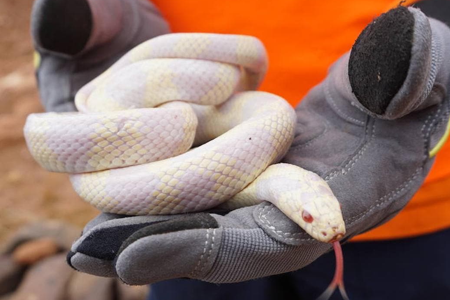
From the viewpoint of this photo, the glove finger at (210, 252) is 36.1 centimetres away.
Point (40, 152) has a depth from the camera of 42.4 centimetres.
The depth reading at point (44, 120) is 42.1 centimetres.
